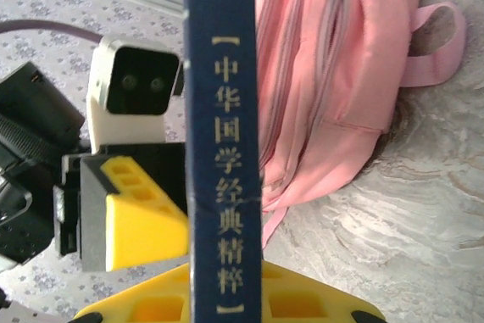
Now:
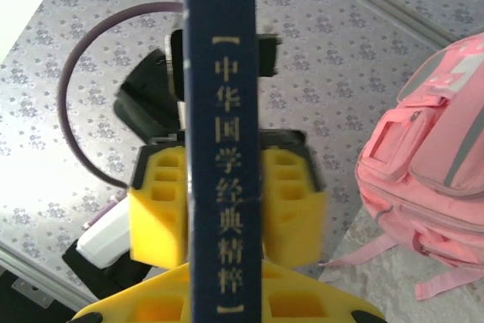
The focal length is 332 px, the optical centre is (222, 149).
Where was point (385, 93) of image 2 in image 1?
hidden
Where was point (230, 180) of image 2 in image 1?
moved
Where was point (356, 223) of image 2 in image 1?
hidden
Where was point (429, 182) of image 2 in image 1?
hidden
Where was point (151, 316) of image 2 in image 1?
on the gripper
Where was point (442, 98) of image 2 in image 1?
hidden
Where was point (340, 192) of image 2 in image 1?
hidden
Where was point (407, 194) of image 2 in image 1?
hidden
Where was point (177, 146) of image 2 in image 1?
moved
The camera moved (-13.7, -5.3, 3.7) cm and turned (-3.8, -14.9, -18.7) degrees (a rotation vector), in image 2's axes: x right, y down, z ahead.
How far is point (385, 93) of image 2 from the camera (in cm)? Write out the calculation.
Same point in image 1: hidden, so can't triangulate
Depth by eye ≈ 83.9 cm
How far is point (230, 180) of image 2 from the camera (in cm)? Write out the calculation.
Same point in image 1: it moved, so can't triangulate
Depth by eye ≈ 4.9 cm
